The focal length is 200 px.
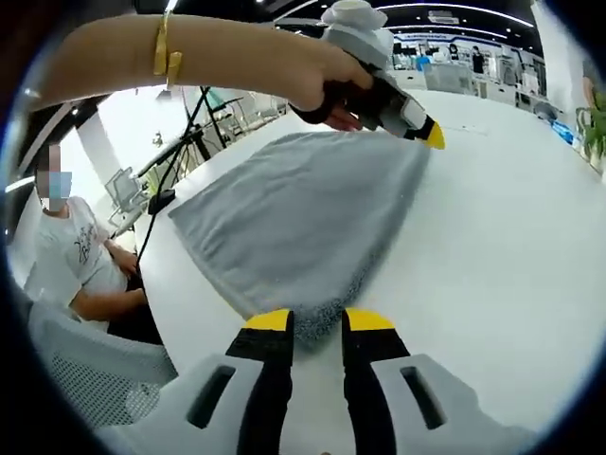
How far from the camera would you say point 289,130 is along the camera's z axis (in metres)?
0.558

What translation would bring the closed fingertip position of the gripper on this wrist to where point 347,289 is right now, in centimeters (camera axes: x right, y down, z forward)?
(1.5, -0.2, 2.1)

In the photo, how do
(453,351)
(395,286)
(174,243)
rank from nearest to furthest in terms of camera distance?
(453,351), (395,286), (174,243)

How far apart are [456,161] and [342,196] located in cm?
19.2

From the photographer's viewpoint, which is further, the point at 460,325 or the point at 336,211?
the point at 336,211

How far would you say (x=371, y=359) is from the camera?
0.203 feet

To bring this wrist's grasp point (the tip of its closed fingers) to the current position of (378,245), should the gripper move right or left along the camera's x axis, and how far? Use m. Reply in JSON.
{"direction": "right", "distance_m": 0.047}

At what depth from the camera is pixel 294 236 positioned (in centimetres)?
20.9

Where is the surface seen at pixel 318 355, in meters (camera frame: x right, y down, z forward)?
(0.004, 0.093, 0.115)

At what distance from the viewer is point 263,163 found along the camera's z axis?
0.390 m

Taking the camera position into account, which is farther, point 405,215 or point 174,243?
point 174,243

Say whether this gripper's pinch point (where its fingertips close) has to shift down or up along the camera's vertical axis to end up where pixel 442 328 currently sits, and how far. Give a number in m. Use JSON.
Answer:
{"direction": "down", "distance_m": 0.019}

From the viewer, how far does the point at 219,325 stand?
0.486 feet

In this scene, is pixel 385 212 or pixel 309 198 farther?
pixel 309 198

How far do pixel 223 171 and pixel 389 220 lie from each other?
40.9 centimetres

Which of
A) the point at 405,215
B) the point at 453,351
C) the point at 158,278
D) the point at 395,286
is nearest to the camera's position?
the point at 453,351

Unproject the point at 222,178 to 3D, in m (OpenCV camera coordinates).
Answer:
(-0.196, -0.093, 0.398)

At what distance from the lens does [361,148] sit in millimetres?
329

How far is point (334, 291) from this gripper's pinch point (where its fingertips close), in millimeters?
24

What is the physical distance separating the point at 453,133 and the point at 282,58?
38.5 cm

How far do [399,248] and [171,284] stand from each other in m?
0.266

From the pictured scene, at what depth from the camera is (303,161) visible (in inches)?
13.56

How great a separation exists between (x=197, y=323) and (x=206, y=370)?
0.141 meters

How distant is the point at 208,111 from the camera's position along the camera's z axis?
1.499 metres

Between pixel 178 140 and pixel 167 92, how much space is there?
0.876 ft

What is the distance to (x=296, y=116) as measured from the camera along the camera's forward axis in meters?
0.712

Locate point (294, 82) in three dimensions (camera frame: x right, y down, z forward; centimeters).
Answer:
(-1.3, -9.7, 11.5)
